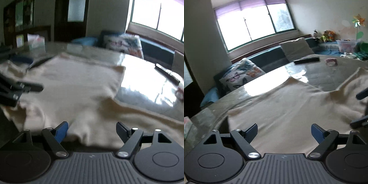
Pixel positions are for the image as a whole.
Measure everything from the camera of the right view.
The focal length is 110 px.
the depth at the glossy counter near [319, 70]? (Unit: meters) 0.420 meters.
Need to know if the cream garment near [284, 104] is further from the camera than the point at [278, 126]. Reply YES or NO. YES.
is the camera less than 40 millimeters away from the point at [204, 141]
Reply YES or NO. NO.
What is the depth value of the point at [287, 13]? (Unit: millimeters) 2499 millimeters.
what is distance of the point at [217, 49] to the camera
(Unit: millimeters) 1596 millimeters.
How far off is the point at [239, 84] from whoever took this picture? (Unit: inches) 56.0 inches.
